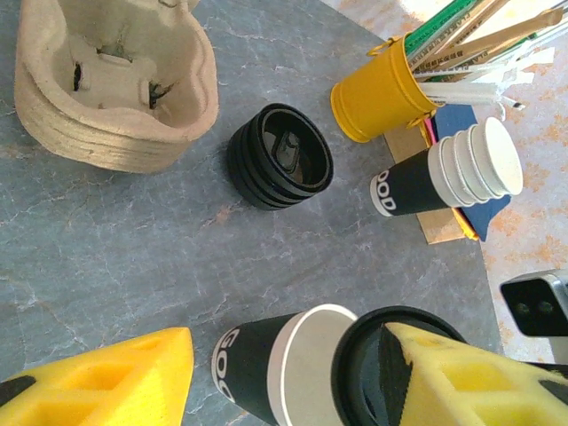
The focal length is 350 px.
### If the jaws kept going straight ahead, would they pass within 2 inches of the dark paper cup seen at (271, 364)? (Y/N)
N

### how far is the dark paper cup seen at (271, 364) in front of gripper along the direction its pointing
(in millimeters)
79

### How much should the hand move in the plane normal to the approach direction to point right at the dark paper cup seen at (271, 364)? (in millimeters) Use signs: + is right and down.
(-8, 100)

